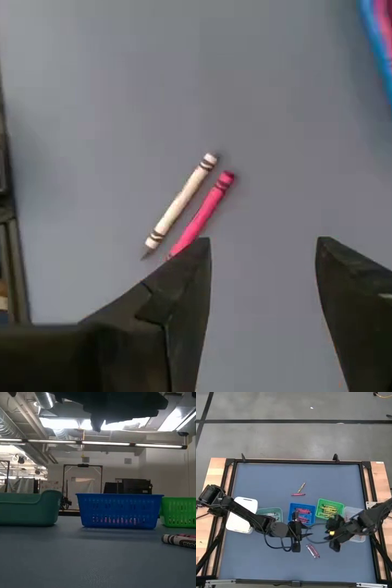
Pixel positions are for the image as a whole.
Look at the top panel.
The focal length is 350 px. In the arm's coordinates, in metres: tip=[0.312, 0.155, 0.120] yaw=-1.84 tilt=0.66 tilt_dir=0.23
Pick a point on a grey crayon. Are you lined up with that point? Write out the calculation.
Grey crayon: pixel (180, 204)
Spot straight below the gripper: (315, 262)
Error right in the picture ≈ -0.088 m
Error up in the picture ≈ 0.039 m
Picture right, in the arm's axes = (cos(yaw), sin(yaw)) = (cos(-1.84), sin(-1.84)) = (-0.266, -0.964)
Picture up, in the arm's axes = (-sin(yaw), cos(yaw)) = (0.964, -0.266)
Move = error right × picture right + error up × picture up = -0.088 × (-0.266, -0.964) + 0.039 × (0.964, -0.266) = (0.061, 0.074) m
New position = tip + move = (0.312, 0.155) + (0.061, 0.074) = (0.373, 0.229) m
Length of the move = √(0.061² + 0.074²) = 0.096 m
Lined up (within 0.02 m)? 0.096 ≥ 0.02, so no
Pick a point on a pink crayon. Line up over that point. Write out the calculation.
Pink crayon: pixel (202, 213)
Spot straight below the gripper: (315, 262)
Error right in the picture ≈ -0.073 m
Error up in the picture ≈ 0.032 m
Picture right, in the arm's axes = (cos(yaw), sin(yaw)) = (cos(-1.84), sin(-1.84)) = (-0.266, -0.964)
Picture up, in the arm's axes = (-sin(yaw), cos(yaw)) = (0.964, -0.266)
Move = error right × picture right + error up × picture up = -0.073 × (-0.266, -0.964) + 0.032 × (0.964, -0.266) = (0.050, 0.062) m
New position = tip + move = (0.312, 0.155) + (0.050, 0.062) = (0.362, 0.217) m
Length of the move = √(0.050² + 0.062²) = 0.080 m
Lined up before moving (within 0.02 m)? 0.080 ≥ 0.02, so no
